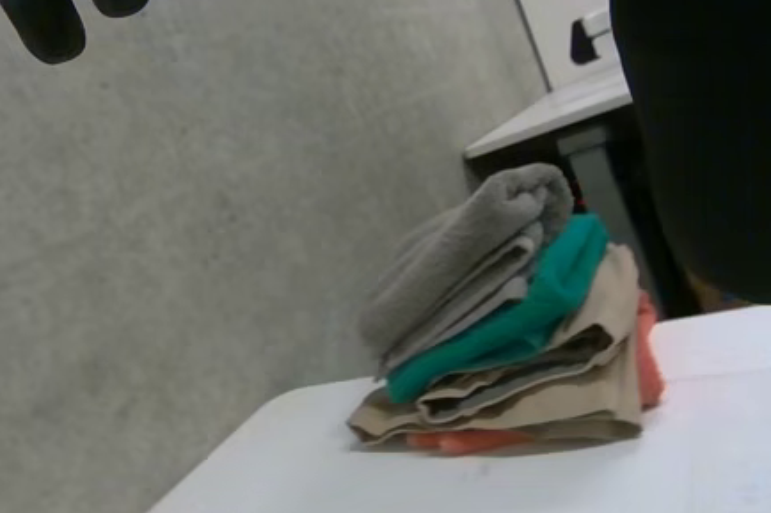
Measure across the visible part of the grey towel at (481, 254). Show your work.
True size ≈ 23.1 cm
Endpoints: (362, 338), (569, 192)
Size in pixels = √((569 − 362)² + (338 − 192)²) = 253 px
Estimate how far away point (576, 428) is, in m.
0.534
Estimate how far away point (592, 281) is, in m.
0.565
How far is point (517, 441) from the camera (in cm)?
57.1
